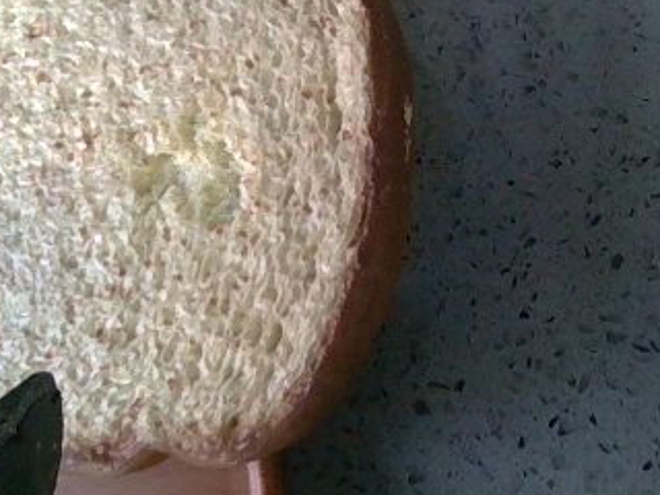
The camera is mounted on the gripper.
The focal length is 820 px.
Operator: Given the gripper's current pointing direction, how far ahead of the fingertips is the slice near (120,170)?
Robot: About 0.055 m along the axis.
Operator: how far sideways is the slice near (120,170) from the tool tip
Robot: My estimate is 0.046 m left.
